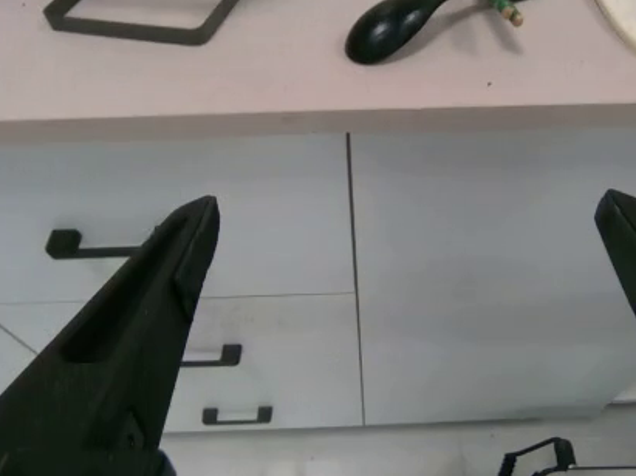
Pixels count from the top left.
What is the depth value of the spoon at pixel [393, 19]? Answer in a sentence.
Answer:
From the viewpoint of this photo, the spoon at pixel [393, 19] is 11.5 inches away.
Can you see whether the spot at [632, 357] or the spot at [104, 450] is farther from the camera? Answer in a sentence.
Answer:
For the spot at [632, 357] versus the spot at [104, 450], the deeper object is the spot at [632, 357].
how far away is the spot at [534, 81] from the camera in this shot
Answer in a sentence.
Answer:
The camera sees the spot at [534, 81] at a depth of 10.8 inches.
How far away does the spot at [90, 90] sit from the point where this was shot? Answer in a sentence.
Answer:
The spot at [90, 90] lies at roughly 12.1 inches from the camera.
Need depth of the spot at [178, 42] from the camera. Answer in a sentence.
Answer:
Looking through the camera, the spot at [178, 42] is about 12.8 inches away.
